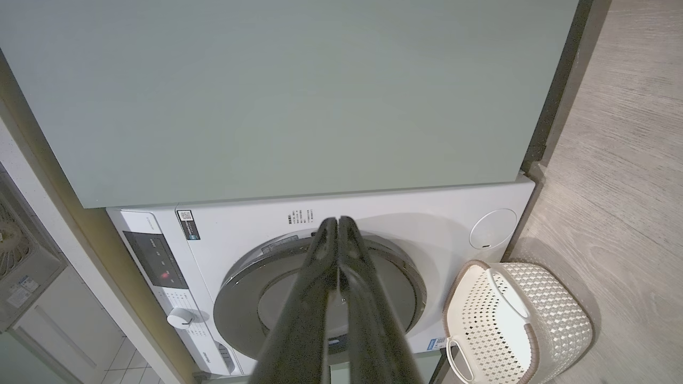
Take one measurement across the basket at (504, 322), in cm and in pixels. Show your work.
True span ≈ 31.4 cm
Endpoints: (443, 322), (592, 322)
Apparent span = 592 − 443 = 149 px
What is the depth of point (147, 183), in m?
0.402
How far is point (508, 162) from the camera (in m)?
0.482
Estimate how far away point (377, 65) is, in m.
0.369
